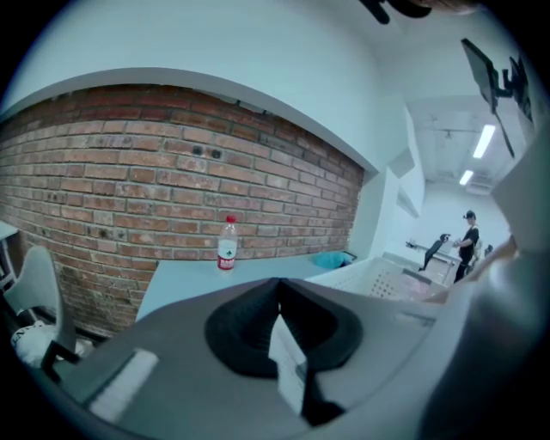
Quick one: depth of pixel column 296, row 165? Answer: about 0.623 meters
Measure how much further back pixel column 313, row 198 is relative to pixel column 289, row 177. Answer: about 0.101 meters
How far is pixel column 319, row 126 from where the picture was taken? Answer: about 0.500 meters
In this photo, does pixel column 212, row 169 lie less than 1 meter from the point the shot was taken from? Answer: yes
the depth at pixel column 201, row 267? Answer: about 0.455 meters
